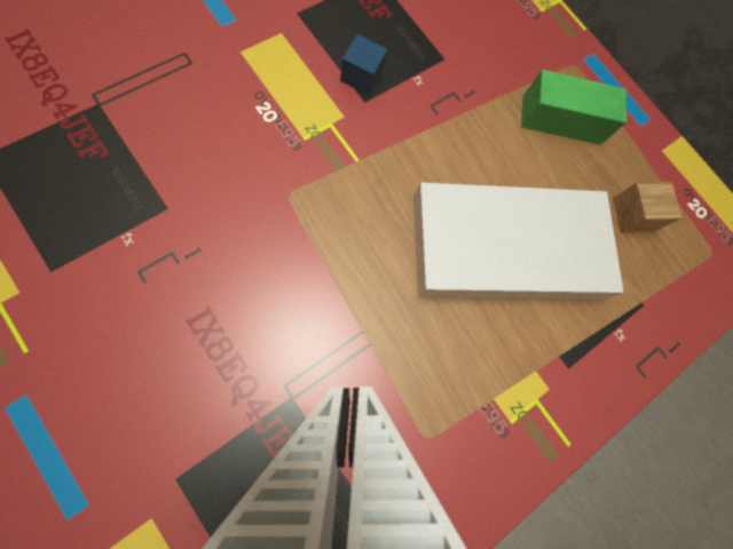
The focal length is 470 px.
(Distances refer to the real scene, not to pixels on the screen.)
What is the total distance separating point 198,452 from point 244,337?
0.102 meters

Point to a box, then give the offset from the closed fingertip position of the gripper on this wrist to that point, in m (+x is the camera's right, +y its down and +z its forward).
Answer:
(514, 243), offset (0.147, -0.071, 0.292)

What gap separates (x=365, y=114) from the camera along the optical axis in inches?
19.76

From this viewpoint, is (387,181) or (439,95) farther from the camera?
(439,95)

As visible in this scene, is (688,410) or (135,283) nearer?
(135,283)

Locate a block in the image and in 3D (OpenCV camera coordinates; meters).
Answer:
(362, 64), at (-0.004, -0.213, 0.476)

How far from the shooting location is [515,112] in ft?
1.734

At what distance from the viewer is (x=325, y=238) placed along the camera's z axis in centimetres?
45.8

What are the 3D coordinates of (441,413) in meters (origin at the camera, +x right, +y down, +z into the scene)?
(0.069, 0.127, 0.429)

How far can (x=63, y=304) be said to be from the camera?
0.410 meters

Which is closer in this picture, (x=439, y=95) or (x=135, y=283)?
(x=135, y=283)

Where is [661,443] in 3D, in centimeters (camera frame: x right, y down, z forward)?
(89.2, 51.1, 141.8)

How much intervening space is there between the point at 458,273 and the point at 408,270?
52 mm

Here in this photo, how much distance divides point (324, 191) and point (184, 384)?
8.77 inches

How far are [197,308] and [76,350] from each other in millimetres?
104

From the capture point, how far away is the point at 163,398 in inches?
15.78

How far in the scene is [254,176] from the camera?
466 mm

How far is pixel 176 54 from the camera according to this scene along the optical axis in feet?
1.607

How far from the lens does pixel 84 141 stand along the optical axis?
45.1 cm
